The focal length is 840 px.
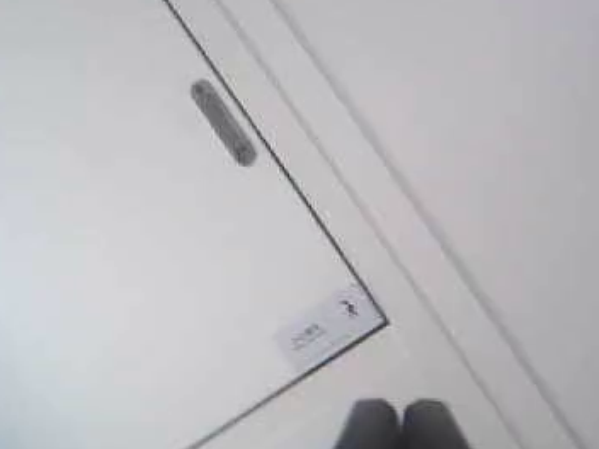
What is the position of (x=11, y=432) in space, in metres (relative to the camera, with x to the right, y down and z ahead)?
(-0.296, 0.216, 0.907)

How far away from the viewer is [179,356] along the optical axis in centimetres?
86.9

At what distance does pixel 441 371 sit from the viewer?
80.9 cm

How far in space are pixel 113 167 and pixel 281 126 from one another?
7.17 inches

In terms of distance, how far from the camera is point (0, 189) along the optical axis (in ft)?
3.004

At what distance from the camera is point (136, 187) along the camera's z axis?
2.895 ft

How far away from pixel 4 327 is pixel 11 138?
196mm

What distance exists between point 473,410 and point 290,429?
0.609 feet

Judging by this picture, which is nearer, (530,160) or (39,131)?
(530,160)

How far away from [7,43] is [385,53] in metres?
0.397

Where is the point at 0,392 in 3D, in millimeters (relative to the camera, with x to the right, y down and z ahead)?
(-307, 174, 911)

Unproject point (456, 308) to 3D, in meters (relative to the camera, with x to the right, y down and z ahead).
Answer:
(0.152, 0.082, 0.801)

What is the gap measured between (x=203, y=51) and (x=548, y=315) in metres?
0.432

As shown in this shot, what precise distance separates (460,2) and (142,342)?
466mm

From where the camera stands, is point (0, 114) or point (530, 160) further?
point (0, 114)

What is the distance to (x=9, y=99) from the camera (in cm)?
91.5

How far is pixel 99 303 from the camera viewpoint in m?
0.889

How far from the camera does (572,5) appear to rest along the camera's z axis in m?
0.777

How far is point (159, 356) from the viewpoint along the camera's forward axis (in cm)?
87.4

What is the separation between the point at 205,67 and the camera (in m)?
0.867
